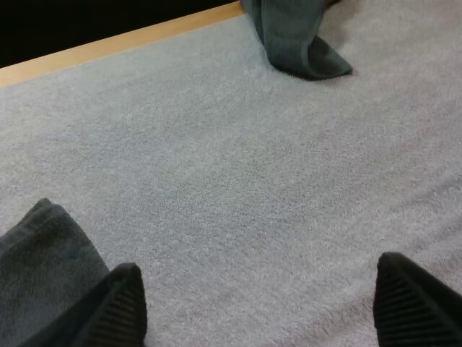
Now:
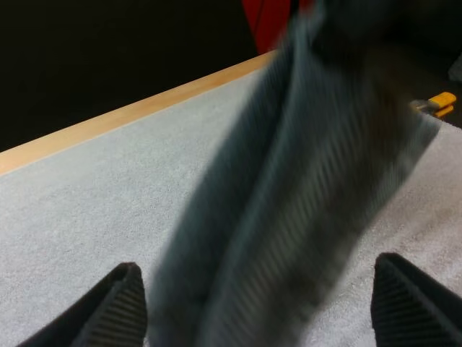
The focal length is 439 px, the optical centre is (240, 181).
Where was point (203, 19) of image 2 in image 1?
out of view
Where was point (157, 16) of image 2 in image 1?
out of view
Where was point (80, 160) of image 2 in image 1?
[158, 55]
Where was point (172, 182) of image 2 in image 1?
[247, 81]
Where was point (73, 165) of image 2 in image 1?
[151, 60]
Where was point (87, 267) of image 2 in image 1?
[156, 148]
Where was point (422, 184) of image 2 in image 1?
out of view
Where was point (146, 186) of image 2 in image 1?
[220, 83]
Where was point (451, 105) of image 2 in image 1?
out of view
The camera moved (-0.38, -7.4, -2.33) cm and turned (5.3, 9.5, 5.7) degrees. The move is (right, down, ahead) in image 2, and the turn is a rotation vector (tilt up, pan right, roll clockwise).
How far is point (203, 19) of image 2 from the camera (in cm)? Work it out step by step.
Match in image 1: out of view, so can't triangulate
Estimated depth ≈ 102.1 cm
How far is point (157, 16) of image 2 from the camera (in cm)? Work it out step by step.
Match in image 1: out of view, so can't triangulate
Estimated depth ≈ 93.7 cm
